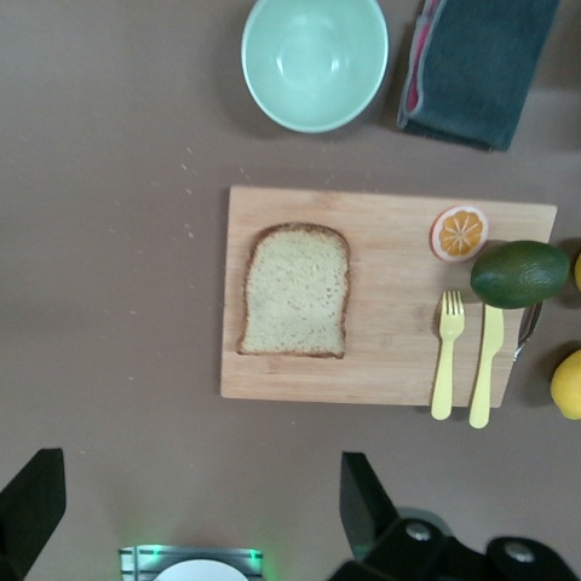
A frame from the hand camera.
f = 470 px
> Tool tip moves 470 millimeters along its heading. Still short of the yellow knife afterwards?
No
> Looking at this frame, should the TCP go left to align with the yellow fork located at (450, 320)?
No
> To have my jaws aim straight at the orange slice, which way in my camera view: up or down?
Up
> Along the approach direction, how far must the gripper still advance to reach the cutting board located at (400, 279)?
329 millimeters
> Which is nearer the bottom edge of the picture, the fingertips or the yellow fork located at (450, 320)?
The fingertips
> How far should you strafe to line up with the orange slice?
235 millimeters to the right
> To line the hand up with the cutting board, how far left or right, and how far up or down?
183 millimeters to the right, then 36 millimeters up
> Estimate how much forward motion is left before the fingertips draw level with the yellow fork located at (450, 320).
328 millimeters
